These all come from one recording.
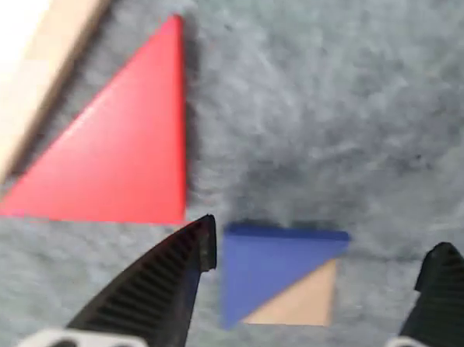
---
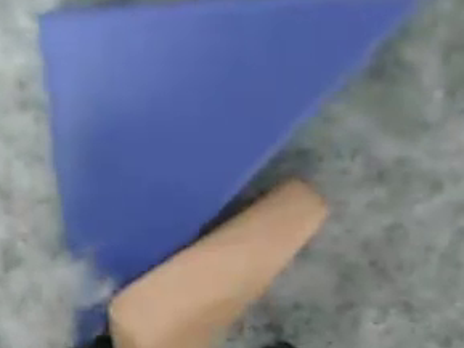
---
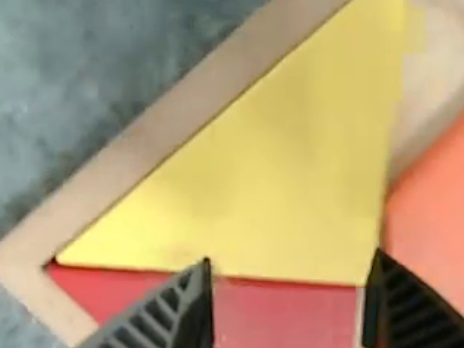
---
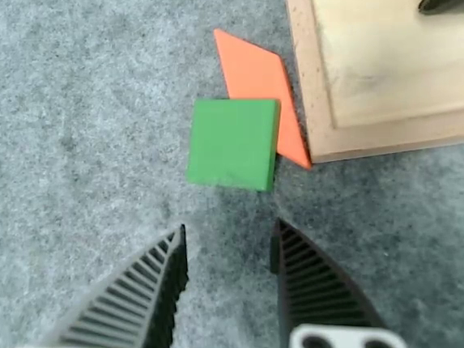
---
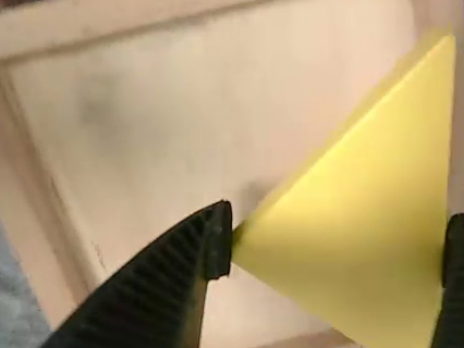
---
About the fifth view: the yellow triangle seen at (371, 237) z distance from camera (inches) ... 4.5
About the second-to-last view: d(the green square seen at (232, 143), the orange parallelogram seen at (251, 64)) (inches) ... 1.5
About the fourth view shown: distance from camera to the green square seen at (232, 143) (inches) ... 5.6
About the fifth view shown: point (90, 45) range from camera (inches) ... 5.0
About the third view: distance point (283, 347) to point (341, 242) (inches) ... 1.1
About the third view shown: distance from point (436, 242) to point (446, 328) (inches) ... 1.4
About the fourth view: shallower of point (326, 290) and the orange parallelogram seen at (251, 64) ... point (326, 290)
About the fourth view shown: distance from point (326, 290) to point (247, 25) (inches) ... 4.8
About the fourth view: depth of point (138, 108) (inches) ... 6.6
